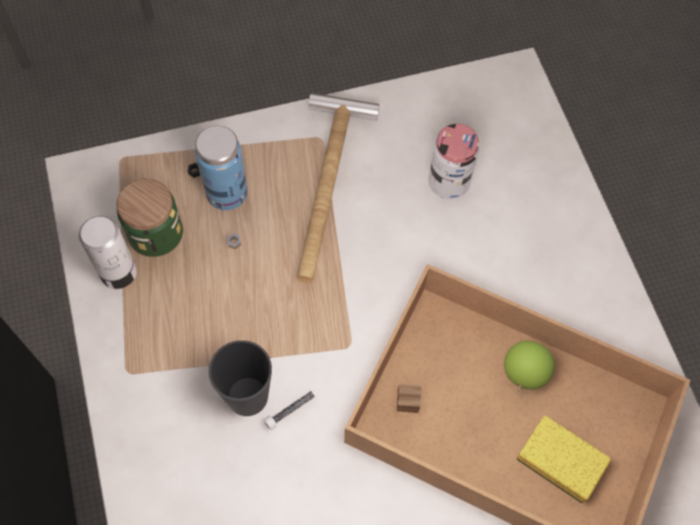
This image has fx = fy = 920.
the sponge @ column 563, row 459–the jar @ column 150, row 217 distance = 0.6 metres.
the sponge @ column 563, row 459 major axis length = 0.1 metres.
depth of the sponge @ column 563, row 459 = 1.2 metres.
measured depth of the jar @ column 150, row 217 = 1.3 metres.
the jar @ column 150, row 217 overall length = 0.1 metres.
